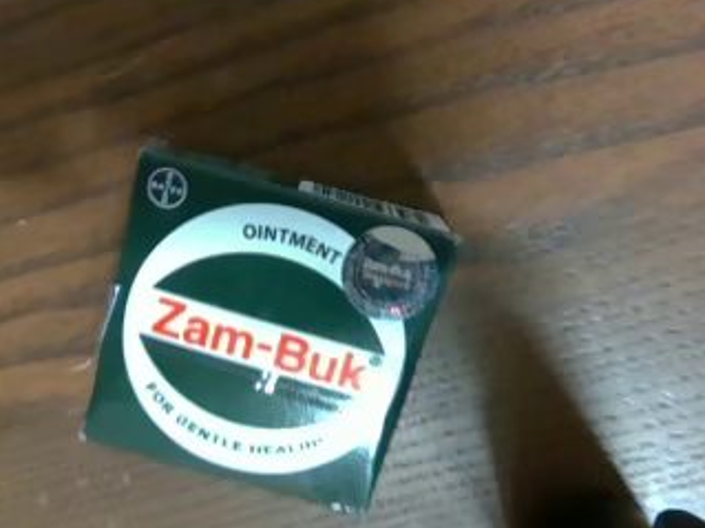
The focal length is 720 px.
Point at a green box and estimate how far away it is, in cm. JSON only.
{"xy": [283, 275], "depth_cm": 13.7}
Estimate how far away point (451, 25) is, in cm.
14.6
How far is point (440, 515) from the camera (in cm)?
17.7
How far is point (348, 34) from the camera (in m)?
0.15
